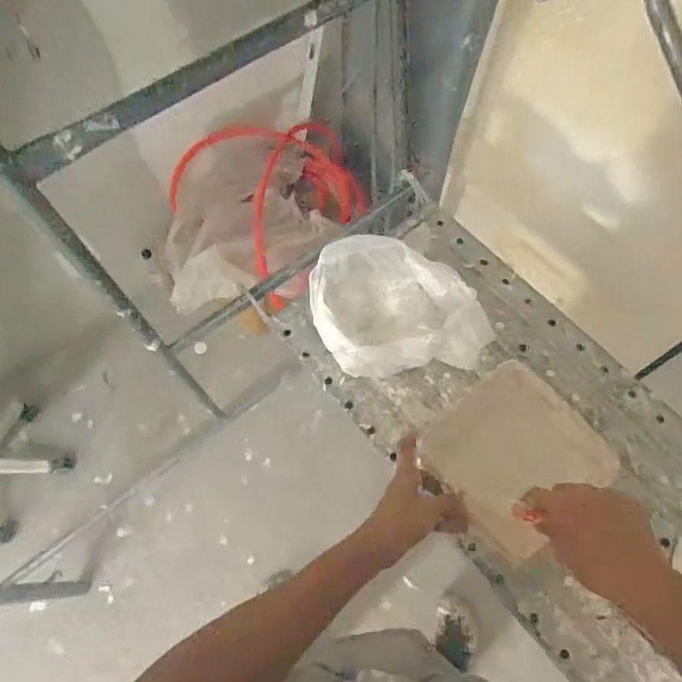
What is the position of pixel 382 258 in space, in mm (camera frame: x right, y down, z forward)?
(62, -122, 748)

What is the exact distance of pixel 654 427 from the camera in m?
0.74

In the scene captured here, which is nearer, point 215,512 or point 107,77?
point 107,77

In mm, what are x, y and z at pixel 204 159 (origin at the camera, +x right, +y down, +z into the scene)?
(-398, -530, 1483)

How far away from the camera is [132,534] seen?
1436 millimetres

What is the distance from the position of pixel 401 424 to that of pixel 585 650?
0.36 m

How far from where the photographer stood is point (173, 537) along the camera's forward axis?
1446mm

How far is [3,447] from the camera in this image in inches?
58.99

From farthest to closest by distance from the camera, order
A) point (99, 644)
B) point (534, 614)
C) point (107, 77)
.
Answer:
point (99, 644)
point (107, 77)
point (534, 614)

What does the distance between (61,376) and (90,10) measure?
3.362ft

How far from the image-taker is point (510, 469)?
0.68 meters

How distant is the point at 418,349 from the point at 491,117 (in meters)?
0.56

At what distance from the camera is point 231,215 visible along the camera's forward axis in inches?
63.33

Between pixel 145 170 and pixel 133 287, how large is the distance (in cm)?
35.4

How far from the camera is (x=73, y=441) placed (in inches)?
61.97

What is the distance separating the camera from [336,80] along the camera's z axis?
1526mm

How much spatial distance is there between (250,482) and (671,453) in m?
1.11

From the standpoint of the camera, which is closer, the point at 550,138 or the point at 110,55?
the point at 550,138

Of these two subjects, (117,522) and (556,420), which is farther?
(117,522)

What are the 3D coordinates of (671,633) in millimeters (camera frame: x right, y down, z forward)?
(273, 242, 419)

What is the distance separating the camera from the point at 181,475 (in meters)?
1.48

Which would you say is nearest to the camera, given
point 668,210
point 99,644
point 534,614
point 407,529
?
point 407,529

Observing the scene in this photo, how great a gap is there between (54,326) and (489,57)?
4.476 feet
